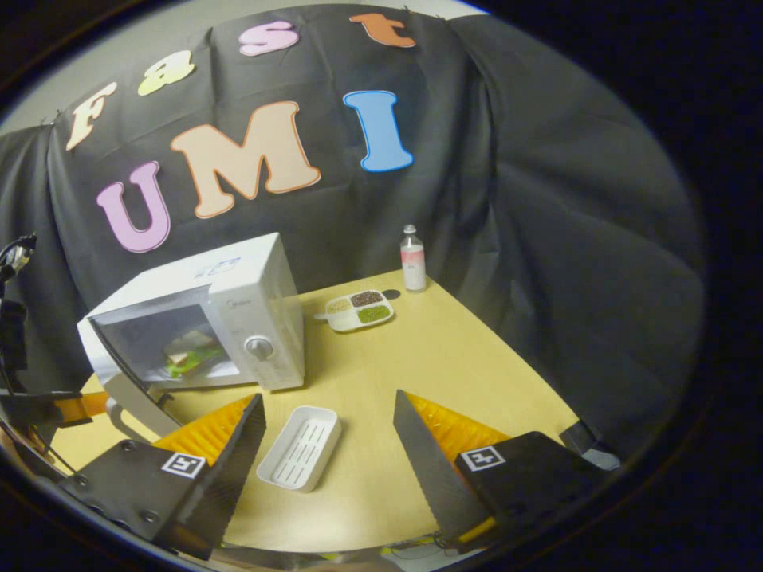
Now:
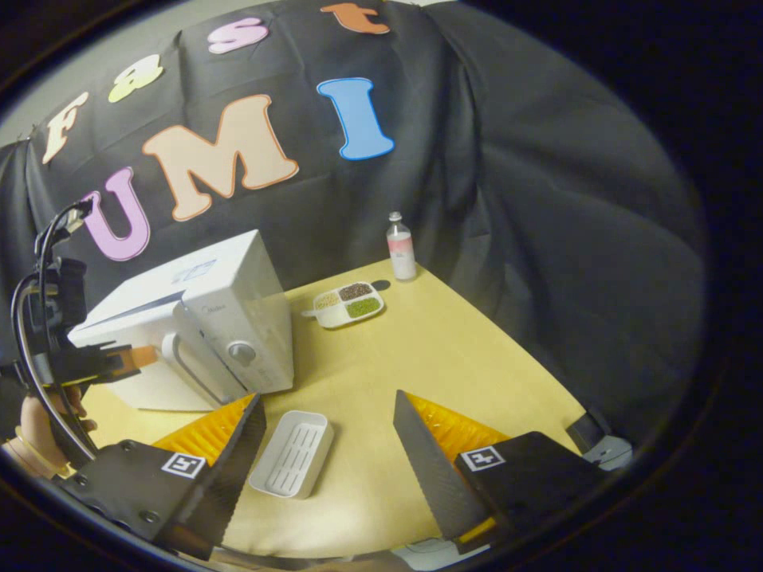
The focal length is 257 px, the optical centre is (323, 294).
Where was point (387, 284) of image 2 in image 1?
[398, 293]
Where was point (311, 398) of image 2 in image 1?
[320, 396]
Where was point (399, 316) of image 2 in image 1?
[408, 324]
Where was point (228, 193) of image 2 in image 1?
[251, 195]
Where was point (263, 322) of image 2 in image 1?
[281, 320]
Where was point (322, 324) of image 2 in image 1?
[333, 327]
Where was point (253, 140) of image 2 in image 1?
[278, 145]
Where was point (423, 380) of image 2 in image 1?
[427, 384]
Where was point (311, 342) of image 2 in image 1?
[321, 344]
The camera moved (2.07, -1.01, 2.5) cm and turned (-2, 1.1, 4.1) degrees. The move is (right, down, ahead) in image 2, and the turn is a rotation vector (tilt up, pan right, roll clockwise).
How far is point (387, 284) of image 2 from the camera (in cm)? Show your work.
In image 1: (398, 293)
Lens distortion: small
With the camera's turn undone = (398, 293) rotated by (2, -1.1, -4.1) degrees = (392, 279)
Disparity in x = 392 − 387 = 5 px, too small to triangulate
Depth ≈ 65.1 cm
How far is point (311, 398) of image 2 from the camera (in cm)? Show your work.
In image 1: (320, 396)
Lens distortion: too large to triangulate
Depth ≈ 40.1 cm
